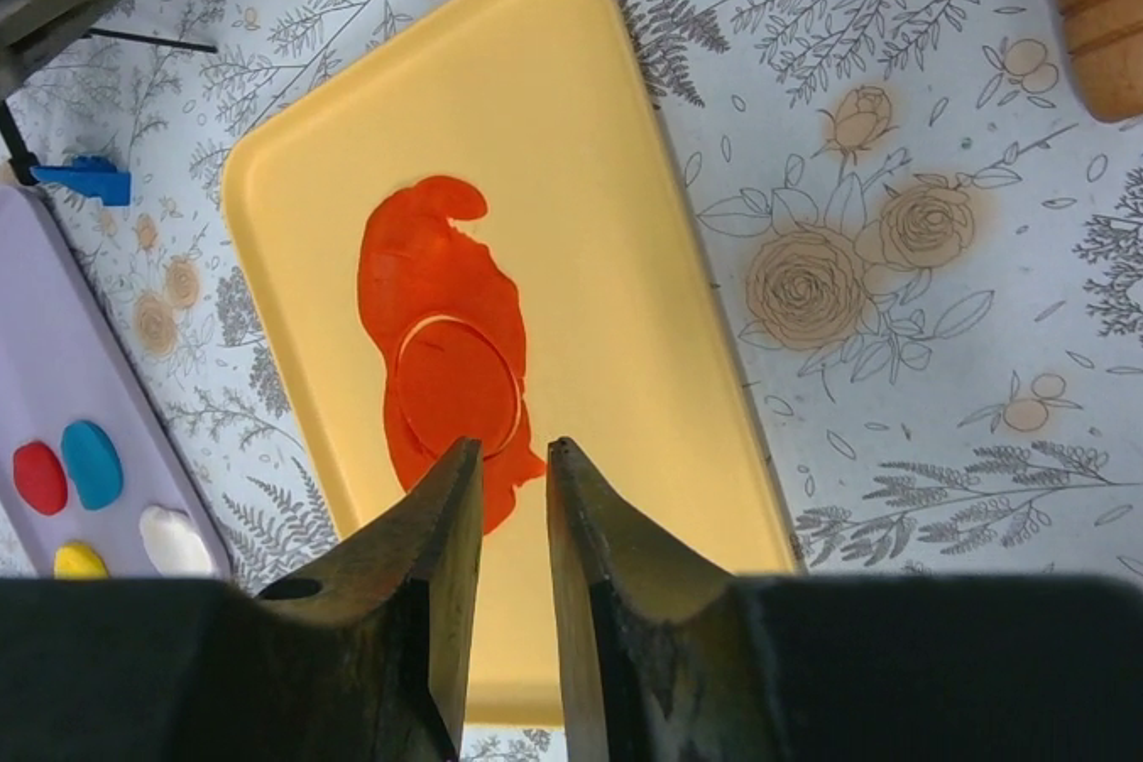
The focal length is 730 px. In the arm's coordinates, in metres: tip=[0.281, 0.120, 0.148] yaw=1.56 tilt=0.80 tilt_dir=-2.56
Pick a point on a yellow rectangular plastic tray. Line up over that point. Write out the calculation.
Yellow rectangular plastic tray: pixel (497, 102)
Spot straight below the gripper: (710, 335)
Gap right in the image ≈ -0.089 m
Gap up in the image ≈ 0.086 m
Image right, in the arm's axes = (cos(yaw), sin(yaw)) = (cos(1.56), sin(1.56)) = (0.011, 1.000)
Image up, in the arm's axes = (-sin(yaw), cos(yaw)) = (-1.000, 0.011)
Move = gap right × image right + gap up × image up = -0.089 × (0.011, 1.000) + 0.086 × (-1.000, 0.011) = (-0.087, -0.088) m
Target = tip + move = (0.281, 0.120) + (-0.087, -0.088) = (0.194, 0.032) m
Distance to move = √((-0.087)² + (-0.088)²) = 0.124 m
Lined up before the move (within 0.02 m)? 0.124 ≥ 0.02, so no
